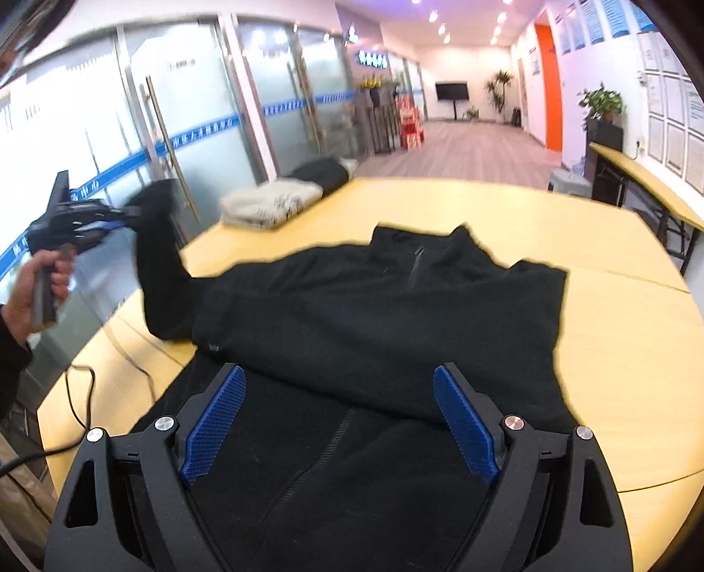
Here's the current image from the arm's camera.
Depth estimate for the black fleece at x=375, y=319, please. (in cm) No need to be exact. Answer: 36 cm.
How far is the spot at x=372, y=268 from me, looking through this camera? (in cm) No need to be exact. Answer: 45 cm.
